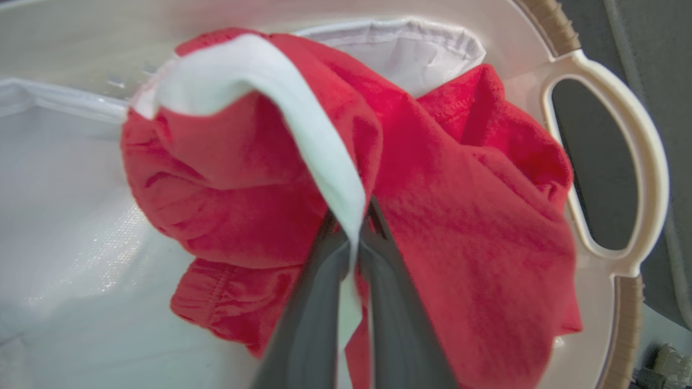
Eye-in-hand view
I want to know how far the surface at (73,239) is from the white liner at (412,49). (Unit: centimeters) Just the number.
18.6
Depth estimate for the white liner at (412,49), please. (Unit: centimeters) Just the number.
14.2
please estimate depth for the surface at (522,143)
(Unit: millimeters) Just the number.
128
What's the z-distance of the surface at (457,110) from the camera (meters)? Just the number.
0.136
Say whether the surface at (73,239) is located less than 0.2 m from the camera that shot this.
Yes
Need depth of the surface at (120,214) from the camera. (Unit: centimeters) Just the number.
12.4
